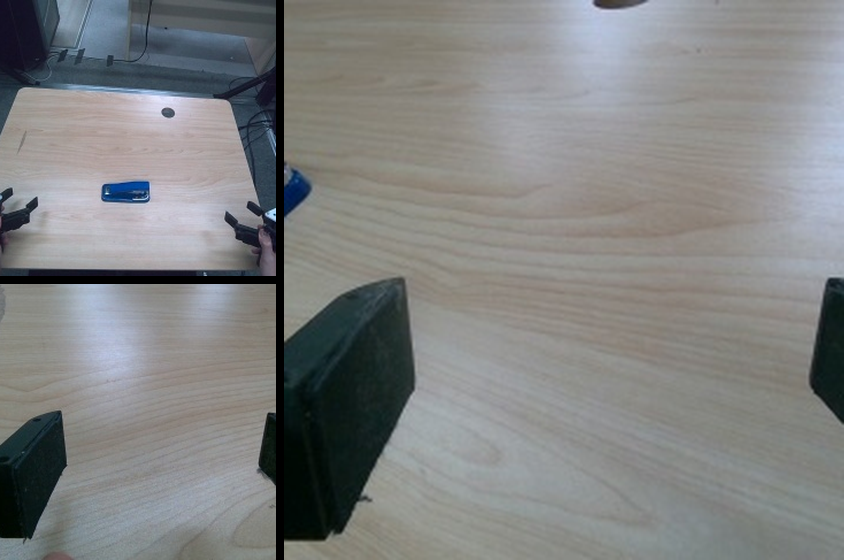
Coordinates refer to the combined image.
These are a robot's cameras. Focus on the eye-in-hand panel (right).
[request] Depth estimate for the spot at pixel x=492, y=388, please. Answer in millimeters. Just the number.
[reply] 174
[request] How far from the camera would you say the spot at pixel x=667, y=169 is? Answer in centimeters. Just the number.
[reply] 24.5
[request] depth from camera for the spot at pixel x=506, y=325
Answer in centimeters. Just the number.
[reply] 19.3
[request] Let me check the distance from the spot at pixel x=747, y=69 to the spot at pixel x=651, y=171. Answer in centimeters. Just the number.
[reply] 11.5
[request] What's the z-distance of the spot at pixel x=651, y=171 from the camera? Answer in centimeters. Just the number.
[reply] 24.6
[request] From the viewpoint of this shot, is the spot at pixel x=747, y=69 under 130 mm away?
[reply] No.
